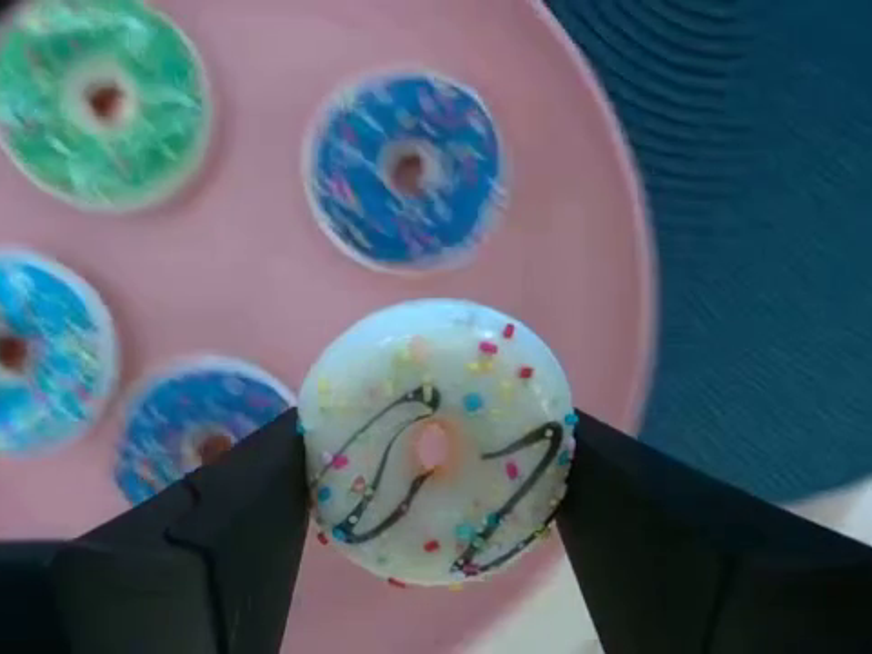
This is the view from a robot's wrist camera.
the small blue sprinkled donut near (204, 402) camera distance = 14.3 cm
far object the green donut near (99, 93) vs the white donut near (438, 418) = the green donut
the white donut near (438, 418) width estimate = 4.1 cm
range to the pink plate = 15.2 cm
